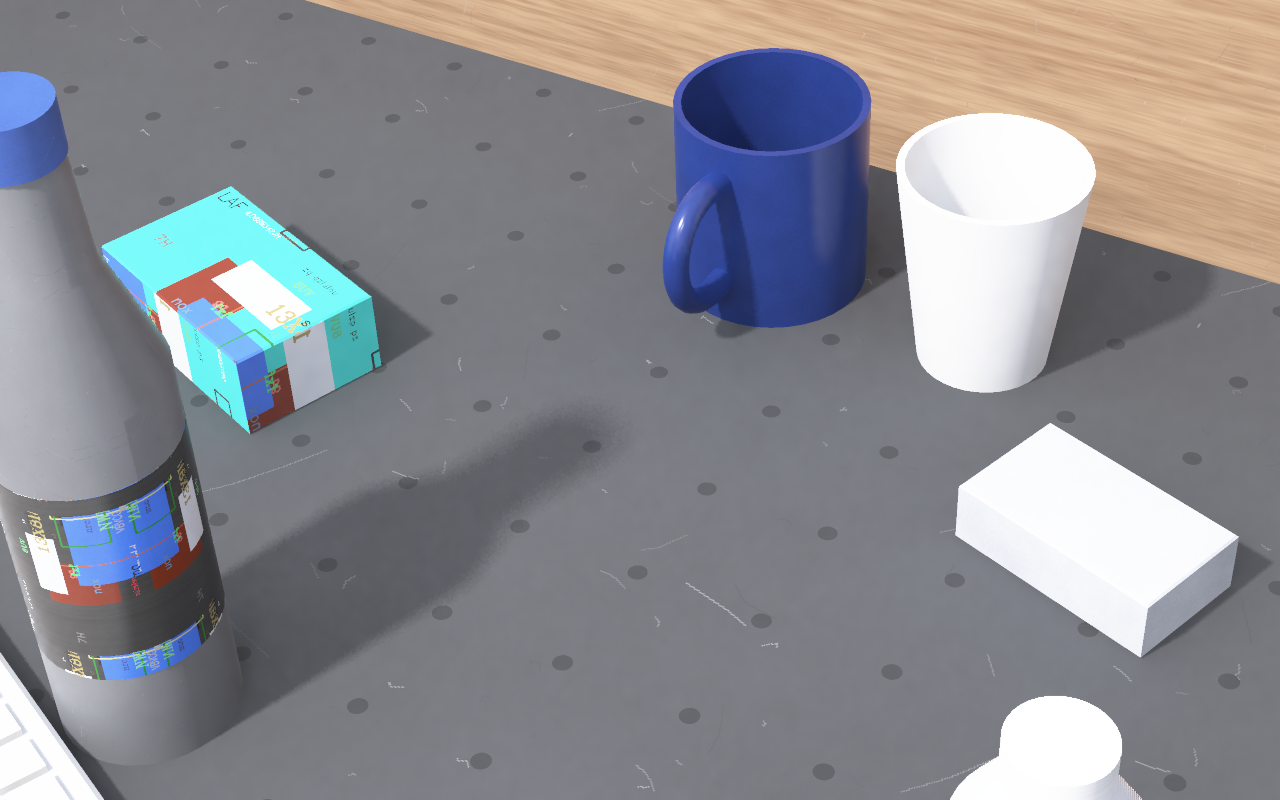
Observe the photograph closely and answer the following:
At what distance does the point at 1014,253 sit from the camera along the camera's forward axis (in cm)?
80.3

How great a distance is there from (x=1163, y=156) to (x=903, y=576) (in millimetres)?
370

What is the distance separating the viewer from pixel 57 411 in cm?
63.9

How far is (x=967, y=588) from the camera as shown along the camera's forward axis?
0.777 meters

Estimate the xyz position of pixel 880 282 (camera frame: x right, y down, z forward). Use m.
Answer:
(0.096, -0.047, 0.910)

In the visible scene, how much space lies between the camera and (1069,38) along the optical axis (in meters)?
1.059

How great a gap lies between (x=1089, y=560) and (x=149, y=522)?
0.303 m

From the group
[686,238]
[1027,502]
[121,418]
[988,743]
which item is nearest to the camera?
[121,418]

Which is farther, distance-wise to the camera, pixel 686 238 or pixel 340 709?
pixel 686 238

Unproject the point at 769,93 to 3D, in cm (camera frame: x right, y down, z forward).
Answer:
(5.1, -12.1, 90.5)

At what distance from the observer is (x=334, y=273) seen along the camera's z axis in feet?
2.853

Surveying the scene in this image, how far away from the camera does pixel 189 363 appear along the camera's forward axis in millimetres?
870

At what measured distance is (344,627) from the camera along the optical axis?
0.774 metres

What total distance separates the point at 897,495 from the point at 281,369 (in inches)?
9.11

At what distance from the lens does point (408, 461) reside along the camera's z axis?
0.838 metres

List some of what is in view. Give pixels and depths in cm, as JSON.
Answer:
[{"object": "mug", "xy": [767, 203], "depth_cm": 85.2}, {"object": "box", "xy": [247, 307], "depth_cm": 85.5}]

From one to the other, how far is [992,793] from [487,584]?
252mm

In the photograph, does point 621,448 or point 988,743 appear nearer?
point 988,743
